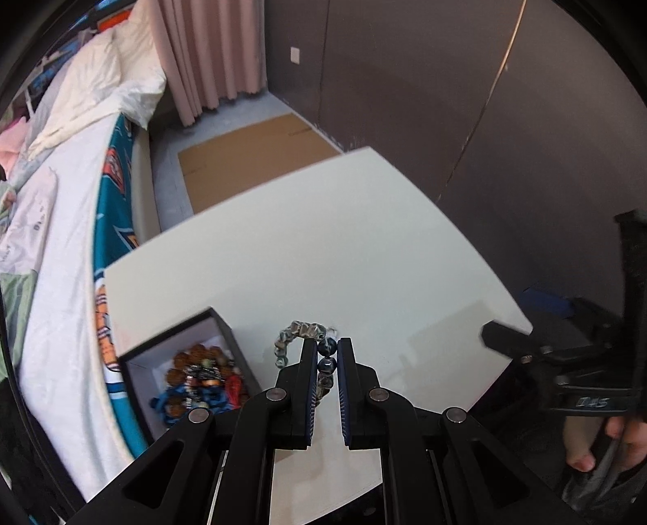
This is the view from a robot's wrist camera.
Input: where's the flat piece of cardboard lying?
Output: on the floor
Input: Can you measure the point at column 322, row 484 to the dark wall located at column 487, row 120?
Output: 29.2 in
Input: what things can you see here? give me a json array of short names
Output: ["table", "box", "beaded bracelets", "gripper", "bed", "curtain", "cardboard", "wall", "hand"]
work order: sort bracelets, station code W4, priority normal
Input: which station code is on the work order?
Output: the station code is W4.
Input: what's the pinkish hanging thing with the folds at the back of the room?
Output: it's a curtain.
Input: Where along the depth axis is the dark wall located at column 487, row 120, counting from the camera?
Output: 17.6 in
